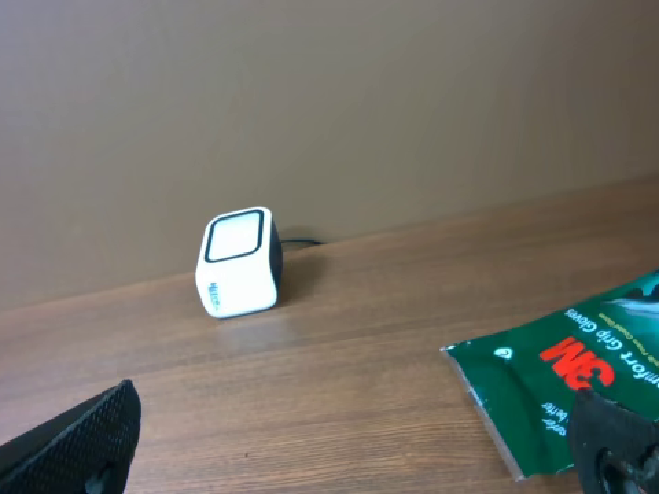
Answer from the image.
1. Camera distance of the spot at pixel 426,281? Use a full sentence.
As far as I can tell, the spot at pixel 426,281 is 486mm from the camera.
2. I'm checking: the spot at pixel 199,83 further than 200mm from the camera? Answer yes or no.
yes
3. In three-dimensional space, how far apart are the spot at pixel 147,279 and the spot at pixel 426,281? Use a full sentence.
In the real scene, the spot at pixel 147,279 and the spot at pixel 426,281 are separated by 436mm, point to point.
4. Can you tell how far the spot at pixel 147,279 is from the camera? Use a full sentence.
Along the camera's viewing axis, the spot at pixel 147,279 is 693mm out.
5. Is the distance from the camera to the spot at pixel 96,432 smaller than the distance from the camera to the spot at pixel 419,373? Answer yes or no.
yes
